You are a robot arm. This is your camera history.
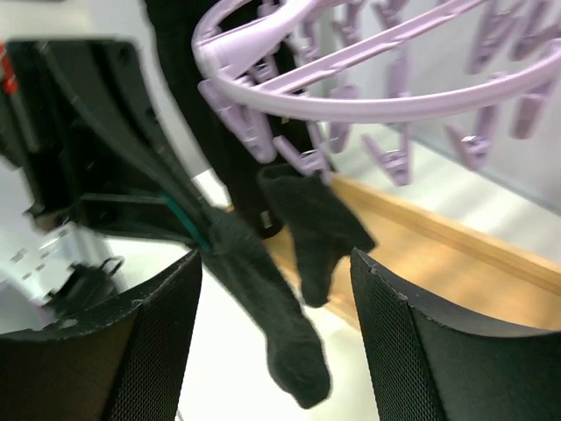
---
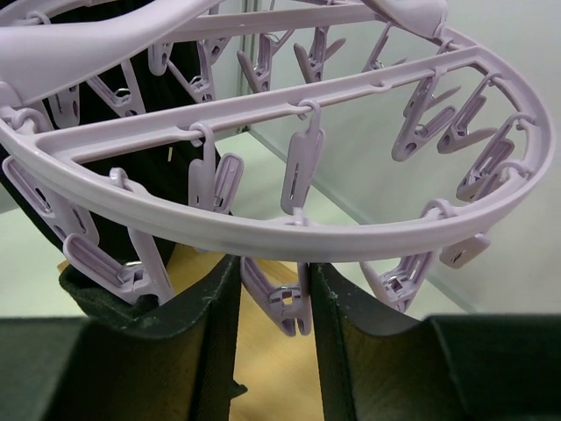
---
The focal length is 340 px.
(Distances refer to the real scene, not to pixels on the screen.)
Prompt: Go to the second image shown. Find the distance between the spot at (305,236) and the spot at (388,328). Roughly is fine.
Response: My estimate is 53 mm.

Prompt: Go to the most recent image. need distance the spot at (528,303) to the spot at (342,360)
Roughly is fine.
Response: It comes to 598 mm.

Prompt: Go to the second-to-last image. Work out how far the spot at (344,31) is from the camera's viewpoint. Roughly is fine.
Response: 396 mm from the camera.

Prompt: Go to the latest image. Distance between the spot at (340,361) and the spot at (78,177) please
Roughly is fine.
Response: About 105 mm apart.

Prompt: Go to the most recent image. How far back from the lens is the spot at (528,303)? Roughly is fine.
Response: I'd estimate 528 mm.

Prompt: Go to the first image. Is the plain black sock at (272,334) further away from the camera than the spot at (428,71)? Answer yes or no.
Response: No

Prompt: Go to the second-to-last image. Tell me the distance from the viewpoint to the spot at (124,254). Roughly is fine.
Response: 706 mm from the camera.

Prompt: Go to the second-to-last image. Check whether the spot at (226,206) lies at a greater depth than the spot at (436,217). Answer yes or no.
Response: Yes

